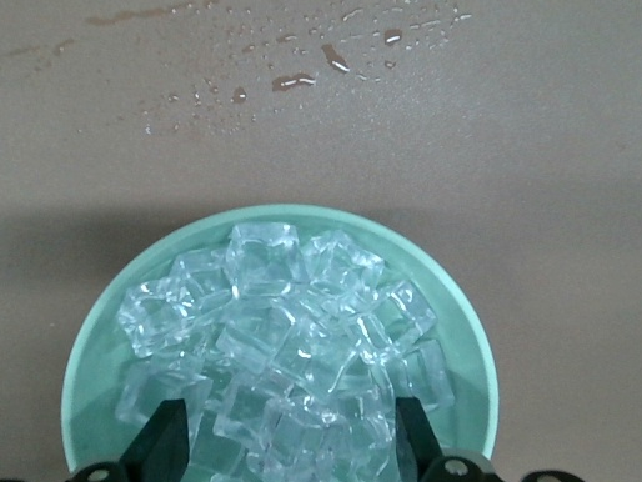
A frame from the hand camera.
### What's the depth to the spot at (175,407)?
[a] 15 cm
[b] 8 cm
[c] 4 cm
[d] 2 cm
[a] 15 cm

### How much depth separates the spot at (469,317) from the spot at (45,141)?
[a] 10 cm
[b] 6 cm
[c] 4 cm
[c] 4 cm

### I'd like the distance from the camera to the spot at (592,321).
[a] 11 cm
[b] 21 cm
[b] 21 cm

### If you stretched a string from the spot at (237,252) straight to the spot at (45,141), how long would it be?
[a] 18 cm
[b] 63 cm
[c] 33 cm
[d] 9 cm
[d] 9 cm

